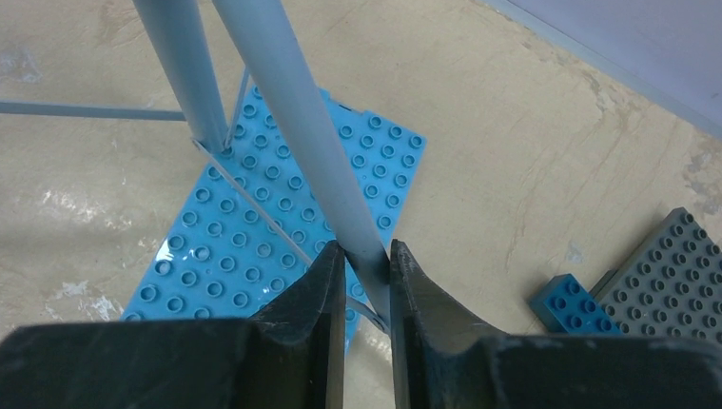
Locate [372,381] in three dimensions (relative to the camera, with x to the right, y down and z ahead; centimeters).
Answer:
(0.8, 11.5, 26.8)

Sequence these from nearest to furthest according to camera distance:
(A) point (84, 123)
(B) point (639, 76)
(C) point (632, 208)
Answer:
(A) point (84, 123), (C) point (632, 208), (B) point (639, 76)

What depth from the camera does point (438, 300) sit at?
9.2 cm

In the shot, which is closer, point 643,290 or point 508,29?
point 643,290

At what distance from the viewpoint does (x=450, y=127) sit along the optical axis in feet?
1.070

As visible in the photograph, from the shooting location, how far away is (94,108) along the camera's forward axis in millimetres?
275

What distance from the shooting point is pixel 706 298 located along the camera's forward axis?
309 mm

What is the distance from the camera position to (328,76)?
1.035 ft

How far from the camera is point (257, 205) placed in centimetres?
25.7

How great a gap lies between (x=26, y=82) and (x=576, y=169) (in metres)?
0.409

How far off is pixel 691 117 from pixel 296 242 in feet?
1.294

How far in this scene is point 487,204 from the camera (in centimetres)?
31.6

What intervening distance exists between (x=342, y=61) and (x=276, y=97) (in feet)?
0.770

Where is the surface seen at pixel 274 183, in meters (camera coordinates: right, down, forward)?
(-0.055, -0.014, 0.267)

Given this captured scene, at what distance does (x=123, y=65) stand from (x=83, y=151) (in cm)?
6.7

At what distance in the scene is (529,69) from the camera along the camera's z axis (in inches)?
14.07

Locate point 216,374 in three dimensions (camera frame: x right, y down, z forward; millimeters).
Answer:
(-11, 13, 33)

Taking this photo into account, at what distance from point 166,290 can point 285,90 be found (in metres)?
0.183

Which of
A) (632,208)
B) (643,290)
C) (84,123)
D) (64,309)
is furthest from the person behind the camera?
(632,208)

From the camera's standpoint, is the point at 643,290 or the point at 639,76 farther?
the point at 639,76

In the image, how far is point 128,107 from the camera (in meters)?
0.280

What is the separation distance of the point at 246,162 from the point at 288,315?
19.9 cm

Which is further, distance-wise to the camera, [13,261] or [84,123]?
[84,123]
